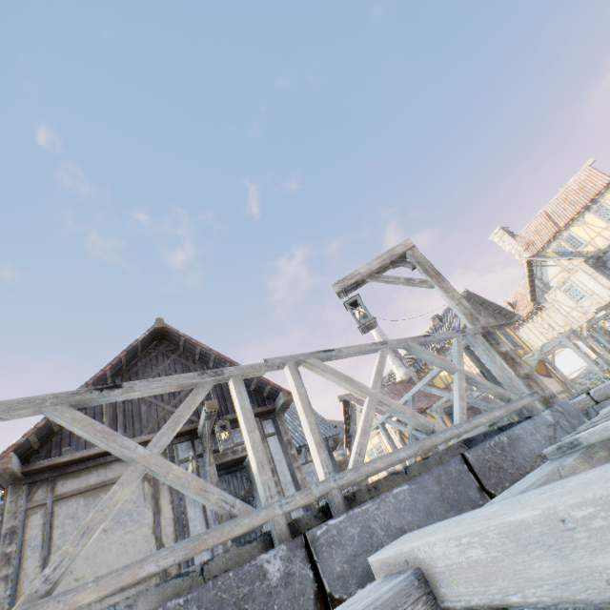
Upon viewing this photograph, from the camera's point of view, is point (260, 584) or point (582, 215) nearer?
point (260, 584)

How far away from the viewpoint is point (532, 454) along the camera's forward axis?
8.77 ft

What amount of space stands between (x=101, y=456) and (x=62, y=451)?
72 centimetres

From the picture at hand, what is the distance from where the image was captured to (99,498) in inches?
244

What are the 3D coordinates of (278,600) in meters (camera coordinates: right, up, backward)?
(-0.13, -1.42, -1.46)

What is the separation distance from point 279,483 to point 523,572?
771cm

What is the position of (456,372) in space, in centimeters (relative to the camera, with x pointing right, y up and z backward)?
(161, -72, -326)

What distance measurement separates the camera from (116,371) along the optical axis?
24.7 ft

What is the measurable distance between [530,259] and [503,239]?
14.9 feet

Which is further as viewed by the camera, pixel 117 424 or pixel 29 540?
pixel 117 424

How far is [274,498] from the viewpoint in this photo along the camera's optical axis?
1.82 metres

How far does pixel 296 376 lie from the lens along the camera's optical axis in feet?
8.14

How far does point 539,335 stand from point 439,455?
1198 inches

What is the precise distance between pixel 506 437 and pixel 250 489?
10.4 m

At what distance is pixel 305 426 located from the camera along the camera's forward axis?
2260mm

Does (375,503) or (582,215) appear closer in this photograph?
(375,503)

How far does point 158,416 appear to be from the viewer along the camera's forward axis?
24.2 feet

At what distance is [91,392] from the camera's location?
1859 millimetres

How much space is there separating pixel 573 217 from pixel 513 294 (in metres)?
8.76

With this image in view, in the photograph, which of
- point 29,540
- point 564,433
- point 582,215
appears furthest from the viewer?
point 582,215

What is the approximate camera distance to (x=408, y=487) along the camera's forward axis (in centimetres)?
208

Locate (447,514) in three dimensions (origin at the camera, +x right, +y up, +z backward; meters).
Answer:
(0.95, -1.40, -2.04)

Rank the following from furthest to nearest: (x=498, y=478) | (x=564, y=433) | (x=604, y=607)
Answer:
(x=564, y=433)
(x=498, y=478)
(x=604, y=607)
